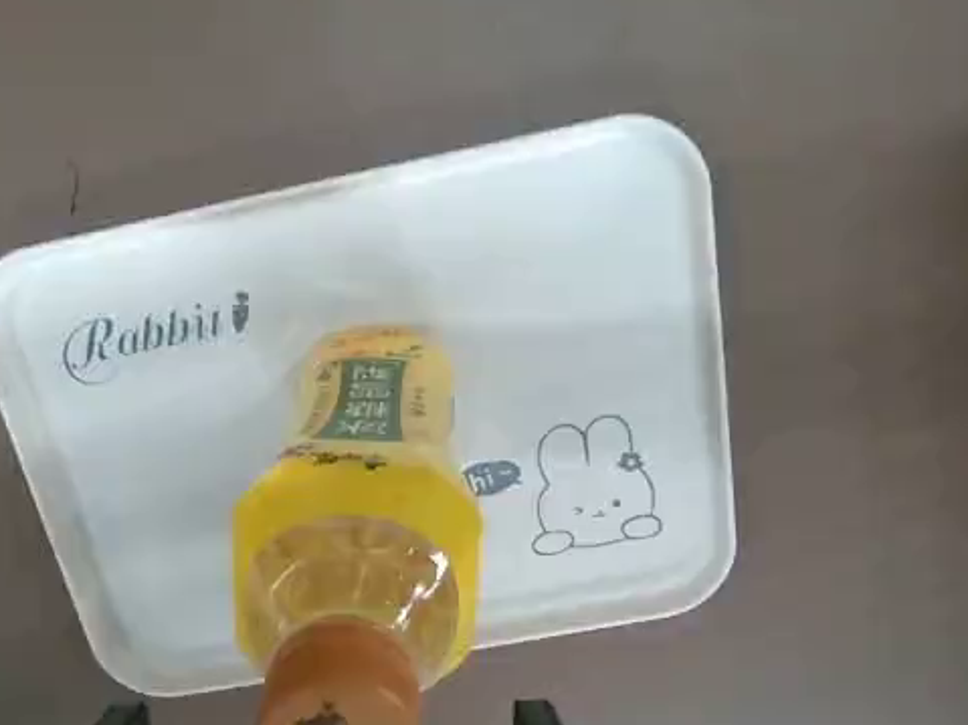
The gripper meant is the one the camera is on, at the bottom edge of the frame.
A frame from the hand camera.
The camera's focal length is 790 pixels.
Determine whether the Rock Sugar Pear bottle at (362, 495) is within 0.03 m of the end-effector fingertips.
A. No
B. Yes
A
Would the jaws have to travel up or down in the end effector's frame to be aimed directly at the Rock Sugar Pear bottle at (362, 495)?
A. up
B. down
A
